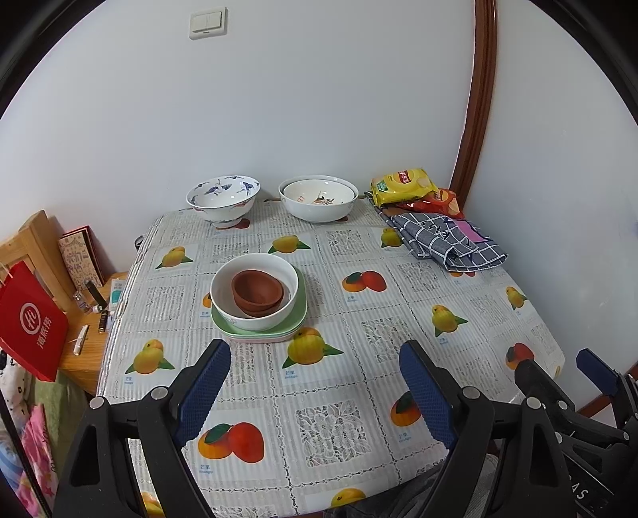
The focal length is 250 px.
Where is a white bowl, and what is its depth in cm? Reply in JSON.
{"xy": [269, 263], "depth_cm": 36.7}
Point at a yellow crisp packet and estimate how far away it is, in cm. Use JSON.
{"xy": [410, 184], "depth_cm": 59.9}
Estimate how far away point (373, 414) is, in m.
0.273
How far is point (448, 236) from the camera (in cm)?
53.6
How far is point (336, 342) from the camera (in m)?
0.353
